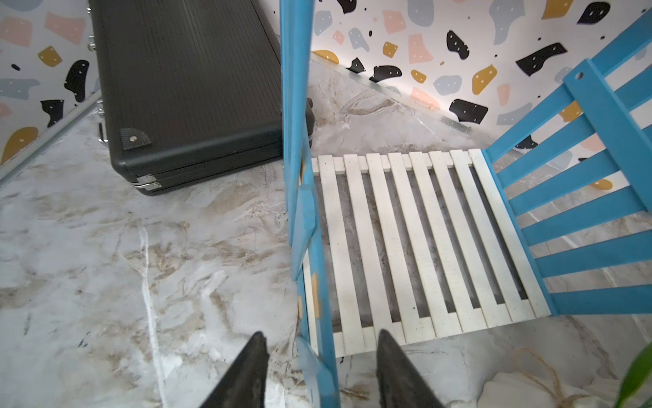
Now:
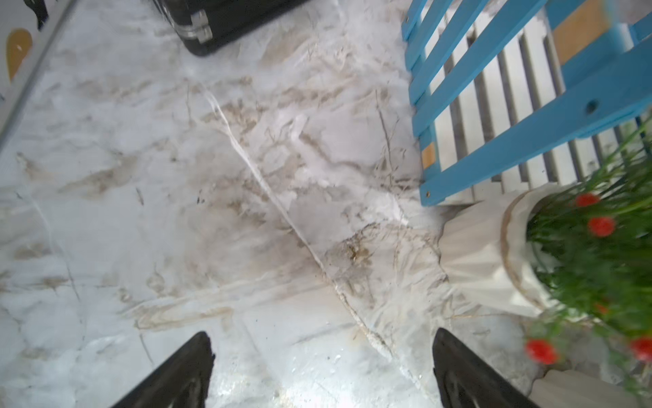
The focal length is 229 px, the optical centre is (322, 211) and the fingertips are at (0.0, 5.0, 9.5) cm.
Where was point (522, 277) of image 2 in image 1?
out of view
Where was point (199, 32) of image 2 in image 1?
[147, 185]
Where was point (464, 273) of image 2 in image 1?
out of view
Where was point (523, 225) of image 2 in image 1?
out of view
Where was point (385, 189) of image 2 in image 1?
[277, 378]
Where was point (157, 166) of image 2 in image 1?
[61, 294]
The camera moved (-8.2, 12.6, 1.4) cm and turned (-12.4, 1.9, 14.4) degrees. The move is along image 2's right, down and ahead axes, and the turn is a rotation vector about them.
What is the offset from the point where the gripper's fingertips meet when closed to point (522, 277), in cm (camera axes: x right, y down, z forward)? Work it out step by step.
Same point in image 1: out of view, so can't triangulate
Depth: about 14.8 cm
Right of the camera: about 13.0 cm
Down from the camera: about 4.0 cm
Offset = (right, down, depth) - fingertips = (13.0, 4.0, 14.8) - (0.0, 5.0, 9.5) = (13.0, -1.0, 5.3) cm
Between the fingers? no
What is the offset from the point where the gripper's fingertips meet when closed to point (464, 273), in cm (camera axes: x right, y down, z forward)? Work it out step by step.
Same point in image 1: out of view, so can't triangulate
Depth: about 19.3 cm
Right of the camera: about 12.0 cm
Down from the camera: about 4.9 cm
Offset = (right, down, depth) - fingertips = (12.0, 4.9, 19.3) - (0.0, 5.0, 9.5) = (12.0, -0.1, 9.8) cm
Between the fingers? no
